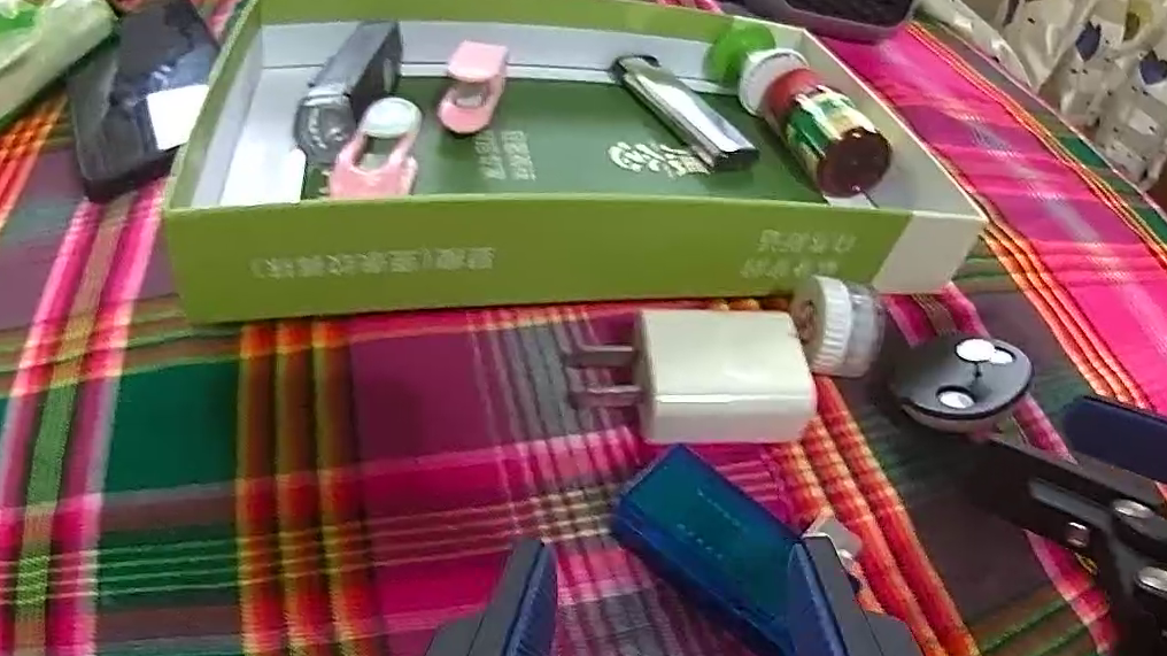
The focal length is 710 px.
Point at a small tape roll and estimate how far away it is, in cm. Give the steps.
Position in the image: (837, 316)
Edge pixels: (828, 374), (843, 281)
Size in the image = √((843 - 828)² + (374 - 281)²) = 94 px
Actual size ≈ 2.5 cm
Distance from the camera = focal length · actual size / size in the image = 710 · 2.5 / 94 = 18.9 cm
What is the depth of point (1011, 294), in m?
0.25
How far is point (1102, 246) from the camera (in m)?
0.30
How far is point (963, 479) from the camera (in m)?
0.18
